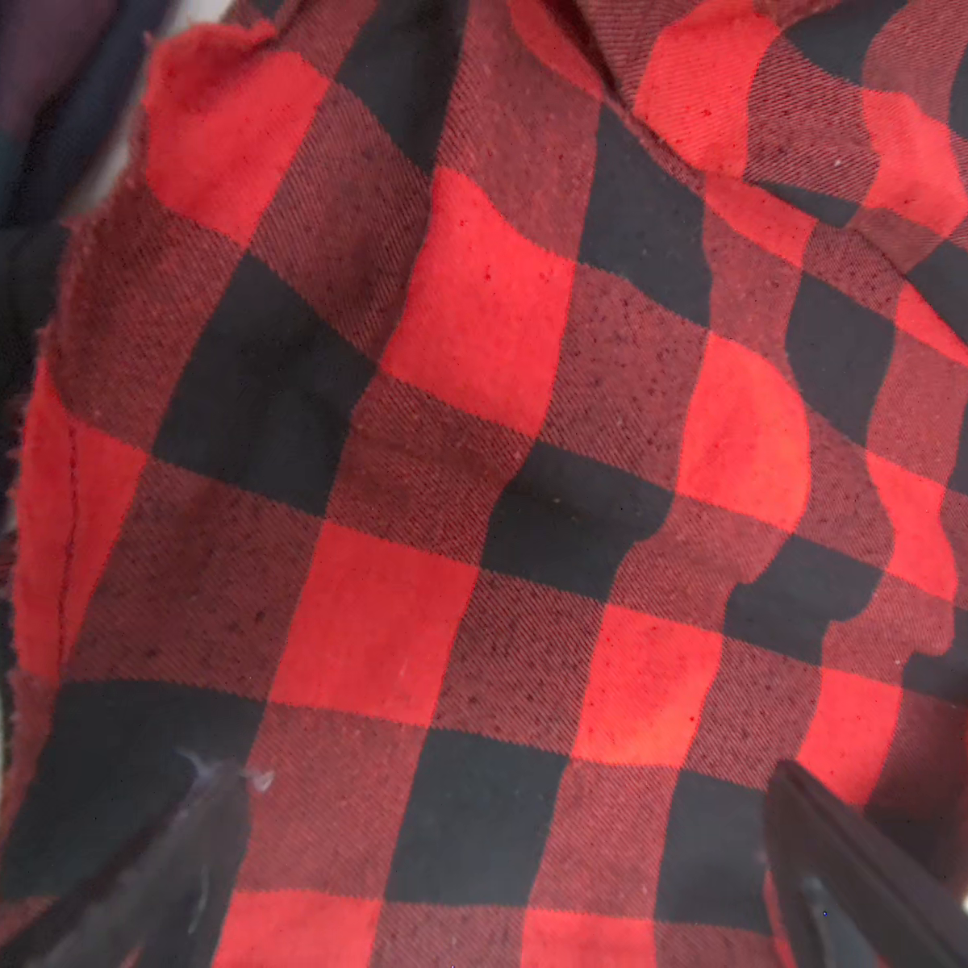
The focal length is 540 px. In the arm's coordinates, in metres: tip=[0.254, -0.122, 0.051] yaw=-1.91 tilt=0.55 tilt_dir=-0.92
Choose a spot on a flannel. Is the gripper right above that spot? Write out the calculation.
Flannel: at (662, 401)
Going straight down, the gripper lands at: (446, 713)
Gap right in the picture ≈ 0.051 m
Gap up in the picture ≈ 0.070 m
Picture right, in the arm's axes = (cos(yaw), sin(yaw)) = (cos(-1.91), sin(-1.91)) = (-0.333, -0.943)
Picture up, in the arm's axes = (-sin(yaw), cos(yaw)) = (0.943, -0.333)
Move = gap right · picture right + gap up · picture up = 0.051 · (-0.333, -0.943) + 0.070 · (0.943, -0.333) = (0.049, -0.071) m
Target = tip + move = (0.254, -0.122) + (0.049, -0.071) = (0.303, -0.193) m
Distance to move = √(0.049² + (-0.071)²) = 0.086 m
Lined up (within 0.02 m)? 0.086 ≥ 0.02, so no
